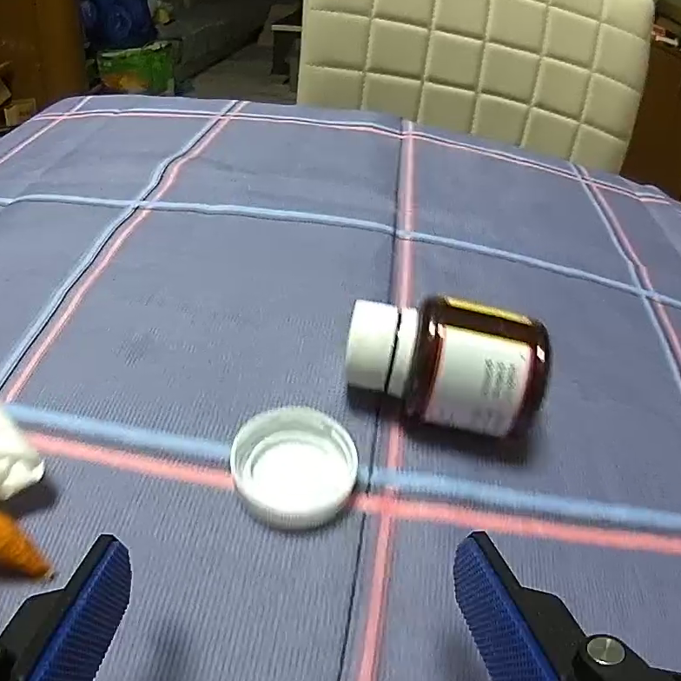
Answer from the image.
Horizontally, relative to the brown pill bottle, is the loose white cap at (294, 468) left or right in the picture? left
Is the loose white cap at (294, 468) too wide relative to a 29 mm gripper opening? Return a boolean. true
